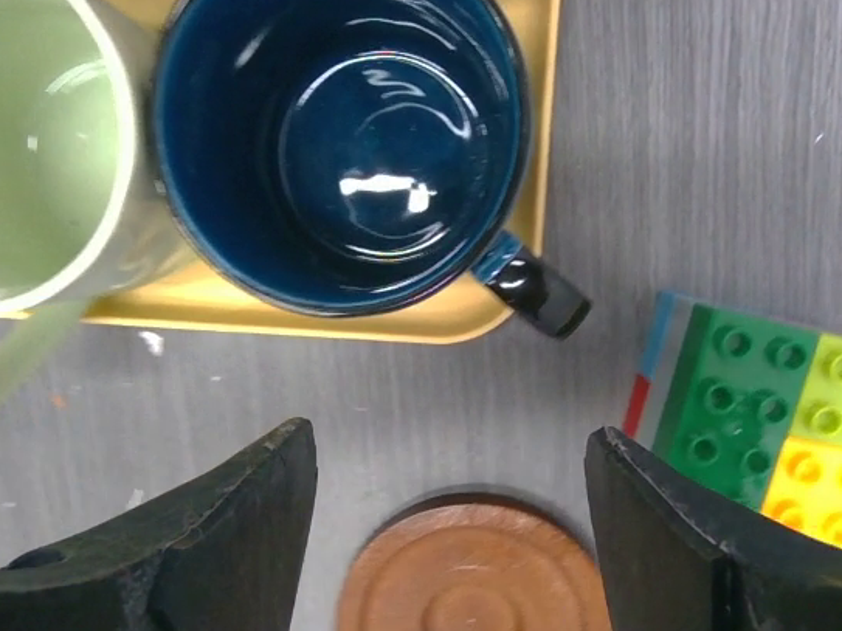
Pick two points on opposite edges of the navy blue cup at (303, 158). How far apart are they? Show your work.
True size ≈ 8.5 cm
Edges: (158, 158), (527, 158)
Size in the image = 527 - 158 = 369 px
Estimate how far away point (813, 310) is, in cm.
24.6
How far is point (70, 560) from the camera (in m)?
0.076
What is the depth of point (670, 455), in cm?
19.9
